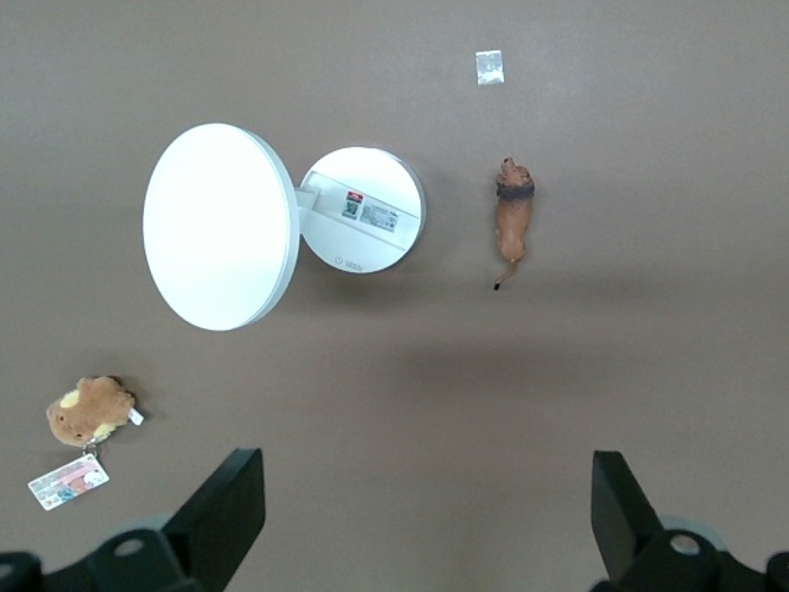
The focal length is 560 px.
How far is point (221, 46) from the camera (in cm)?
53.2
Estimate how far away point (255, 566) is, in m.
0.62
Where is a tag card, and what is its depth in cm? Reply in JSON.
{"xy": [81, 476], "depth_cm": 61.1}
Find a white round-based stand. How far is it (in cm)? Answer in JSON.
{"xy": [225, 211], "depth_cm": 31.4}
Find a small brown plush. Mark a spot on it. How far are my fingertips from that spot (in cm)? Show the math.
Where the fingertips would meet: pixel (430, 463), depth ≈ 16.4 cm
Small brown plush: pixel (97, 408), depth ≈ 57.3 cm
Ahead = object depth − fingertip depth = 57.3 − 16.4 = 40.9 cm
Right of the fingertips ≈ -37.1 cm
Down from the fingertips ≈ 9.9 cm
Total distance = √(ahead² + right² + down²) = √(40.9² + (-37.1)² + 9.9²) = 56.1 cm
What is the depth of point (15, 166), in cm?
56.2
